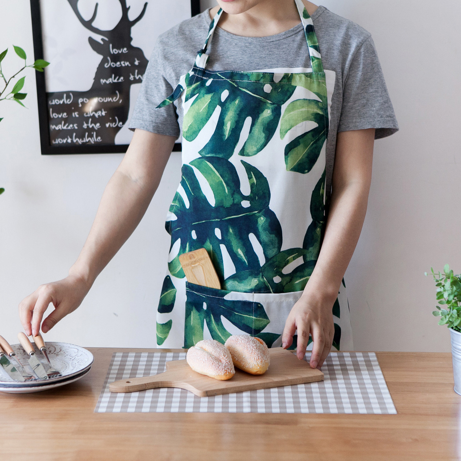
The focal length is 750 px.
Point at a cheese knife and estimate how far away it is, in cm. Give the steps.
Position in the image: (45, 353)
Opposite edges: (36, 334), (55, 377)
Apparent size = √((55 − 36)² + (377 − 334)²) = 47 px
True size ≈ 7.8 cm
Depth = focal length × true size ÷ apparent size = 750 × 7.8 ÷ 47 = 124.5 cm
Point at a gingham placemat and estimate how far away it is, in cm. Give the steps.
Position in the image: (325, 396)
Opposite edges: (101, 391), (387, 389)
Apparent size = √((387 − 101)² + (391 − 389)²) = 286 px
True size ≈ 44.8 cm
Depth = focal length × true size ÷ apparent size = 750 × 44.8 ÷ 286 = 117.5 cm
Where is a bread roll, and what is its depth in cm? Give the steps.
Position in the image: (211, 359)
Opposite edges: (190, 348), (234, 372)
Apparent size = √((234 − 190)² + (372 − 348)²) = 50 px
True size ≈ 8.2 cm
Depth = focal length × true size ÷ apparent size = 750 × 8.2 ÷ 50 = 123.0 cm
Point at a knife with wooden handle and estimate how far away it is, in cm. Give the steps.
Position in the image: (32, 356)
Opposite edges: (19, 333), (44, 379)
Apparent size = √((44 − 19)² + (379 − 333)²) = 52 px
True size ≈ 8.4 cm
Depth = focal length × true size ÷ apparent size = 750 × 8.4 ÷ 52 = 121.2 cm
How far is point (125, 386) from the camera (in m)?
1.192
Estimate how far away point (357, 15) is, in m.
1.792
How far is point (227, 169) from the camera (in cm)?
151.3
